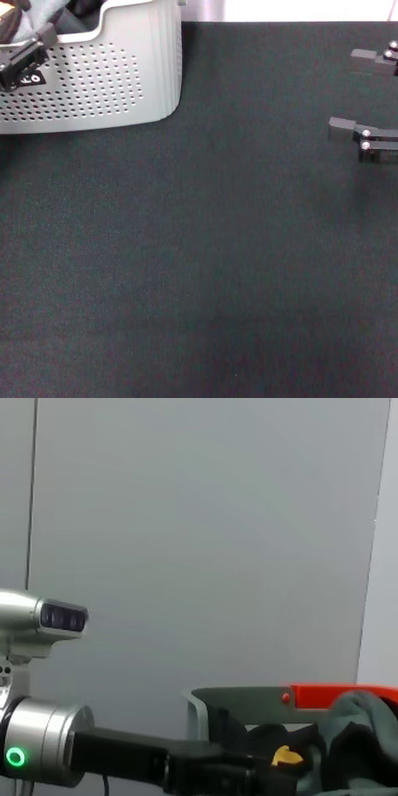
**Question:** The pale wall @ [191, 494] is how far from the surface at [302, 615]?
1: 48.1 cm
2: 19.6 cm
3: 30.7 cm
**Answer:** 2

**Question:** Range to the pale wall @ [191, 494]?
1: 44.3 cm
2: 82.7 cm
3: 154.4 cm
**Answer:** 2

**Question:** Which of the surface at [249, 463] and the surface at [160, 752] is at the front, depth-wise?
1: the surface at [160, 752]
2: the surface at [249, 463]
**Answer:** 1

**Question:** Is the surface at [60, 569] or the surface at [349, 606] the nearer one?
1: the surface at [349, 606]
2: the surface at [60, 569]
**Answer:** 2

**Question:** If I'm looking through this camera, how far away is the surface at [302, 615]?
1: 148.2 cm
2: 89.4 cm
3: 245.5 cm
4: 406.9 cm
**Answer:** 2

**Question:** For this image, determine the depth of the surface at [142, 432].
1: 79.9 cm
2: 44.0 cm
3: 24.2 cm
4: 145.3 cm
**Answer:** 1

**Question:** How far back from the lens is the surface at [48, 421]?
1: 76.2 cm
2: 165.7 cm
**Answer:** 1

**Question:** What's the straight distance from the surface at [48, 421] over to the surface at [60, 569]?
1: 29.4 cm
2: 7.4 cm
3: 14.7 cm
**Answer:** 3

